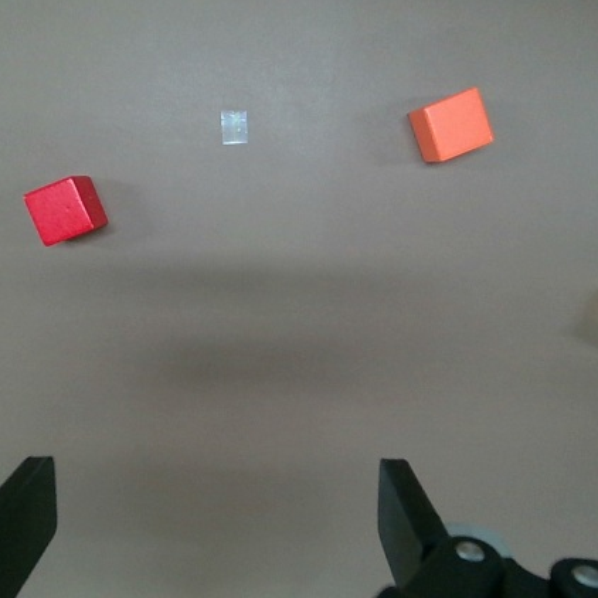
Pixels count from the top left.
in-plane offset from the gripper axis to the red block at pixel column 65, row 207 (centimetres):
left: 15.5; up: 8.4
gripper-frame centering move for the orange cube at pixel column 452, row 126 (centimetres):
right: 18.1; up: 15.3
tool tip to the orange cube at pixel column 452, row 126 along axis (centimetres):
32.2
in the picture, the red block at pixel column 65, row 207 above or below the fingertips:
above
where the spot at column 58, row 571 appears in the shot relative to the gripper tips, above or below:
below
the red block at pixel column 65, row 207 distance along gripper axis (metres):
0.325
